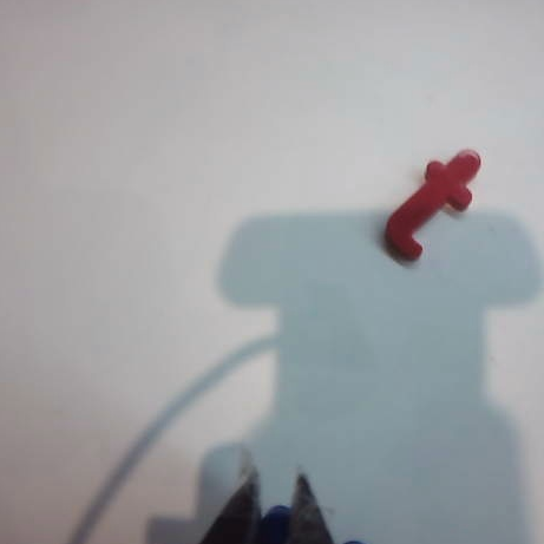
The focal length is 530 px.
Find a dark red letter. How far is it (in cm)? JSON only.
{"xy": [431, 204], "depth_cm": 13.8}
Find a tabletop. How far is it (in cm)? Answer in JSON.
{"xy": [82, 172], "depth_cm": 15.3}
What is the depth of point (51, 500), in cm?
14.2
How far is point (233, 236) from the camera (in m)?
0.15
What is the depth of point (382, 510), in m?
0.13
